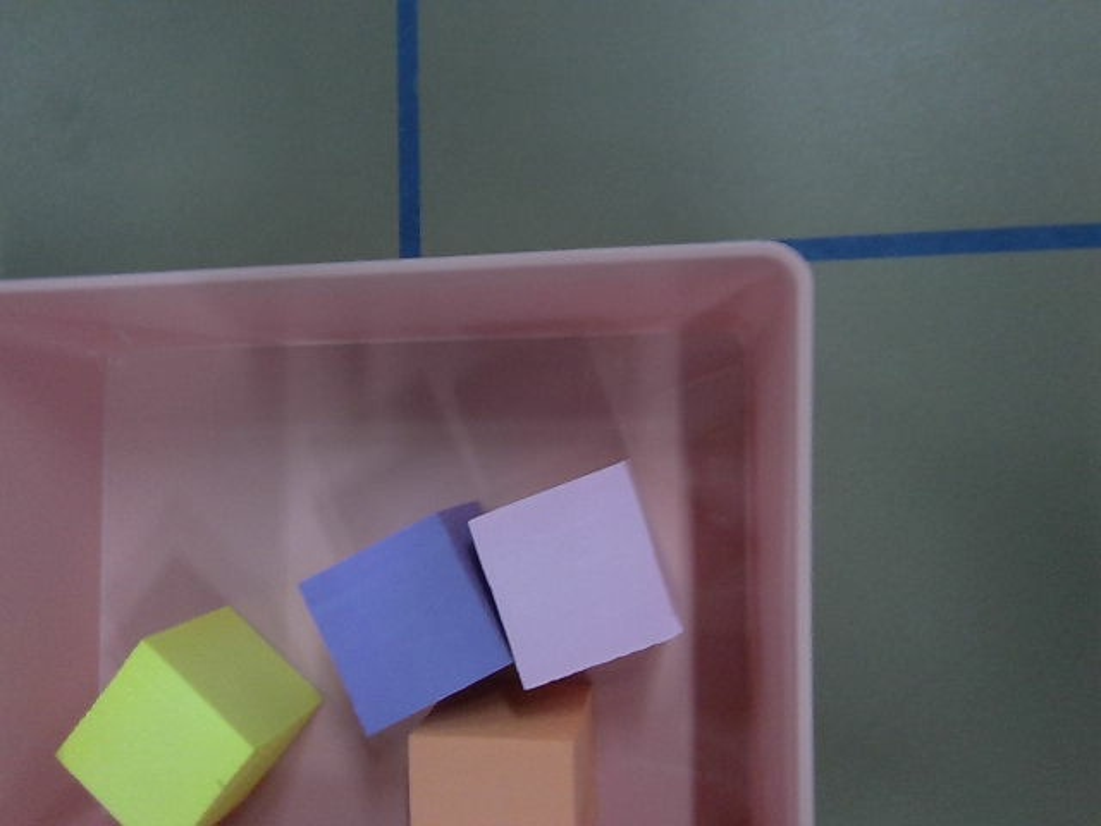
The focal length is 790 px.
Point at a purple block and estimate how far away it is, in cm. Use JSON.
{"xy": [568, 558], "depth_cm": 28.5}
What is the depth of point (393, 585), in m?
0.294
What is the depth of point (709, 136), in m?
0.345
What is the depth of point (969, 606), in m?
0.321
